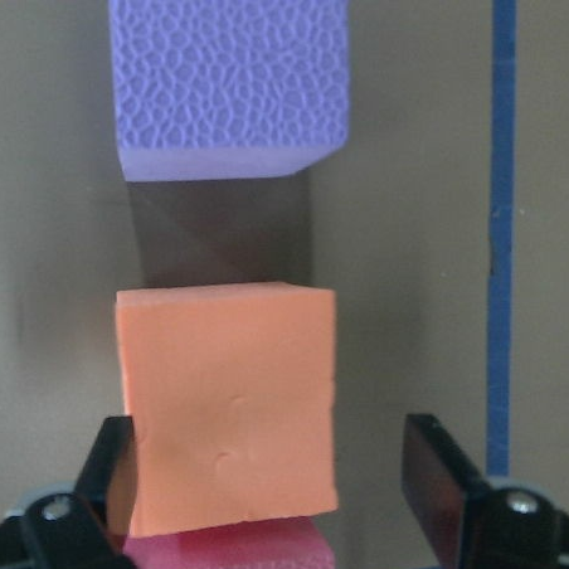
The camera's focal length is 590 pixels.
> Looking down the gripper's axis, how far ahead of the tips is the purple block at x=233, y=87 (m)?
The purple block at x=233, y=87 is 0.006 m ahead.
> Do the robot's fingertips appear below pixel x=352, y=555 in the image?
No.
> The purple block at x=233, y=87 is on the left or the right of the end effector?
Left, judging by the image.
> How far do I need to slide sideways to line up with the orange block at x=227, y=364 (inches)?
0.5 in left, approximately.
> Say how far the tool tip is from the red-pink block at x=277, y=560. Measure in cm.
approx 3.6 cm
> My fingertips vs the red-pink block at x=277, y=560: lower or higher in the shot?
In the shot, the fingertips appear higher than the red-pink block at x=277, y=560.
